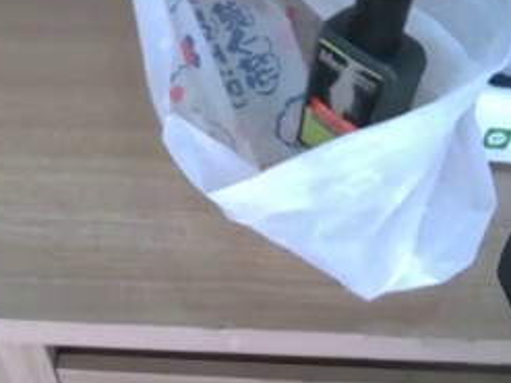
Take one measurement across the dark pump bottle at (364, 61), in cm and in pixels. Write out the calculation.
Real size ≈ 6.1 cm
Edge pixels: (316, 52), (422, 73)
Apparent size = √((422 - 316)² + (73 - 52)²) = 108 px
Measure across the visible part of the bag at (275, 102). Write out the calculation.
Real size ≈ 16.6 cm
Edge pixels: (154, 102), (474, 102)
Apparent size = 474 - 154 = 320 px
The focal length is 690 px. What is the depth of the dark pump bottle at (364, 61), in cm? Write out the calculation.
Distance = focal length · real size / apparent size = 690 · 6.1 / 108 = 39.0 cm
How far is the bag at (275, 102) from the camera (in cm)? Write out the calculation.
Distance = focal length · real size / apparent size = 690 · 16.6 / 320 = 35.8 cm
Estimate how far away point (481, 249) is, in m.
0.426
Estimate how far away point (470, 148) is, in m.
0.408
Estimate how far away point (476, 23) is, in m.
0.388
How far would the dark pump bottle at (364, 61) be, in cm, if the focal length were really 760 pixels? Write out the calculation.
Distance = focal length · real size / apparent size = 760 · 6.1 / 108 = 42.9 cm
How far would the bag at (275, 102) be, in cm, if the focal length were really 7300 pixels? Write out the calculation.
Distance = focal length · real size / apparent size = 7300 · 16.6 / 320 = 378.7 cm
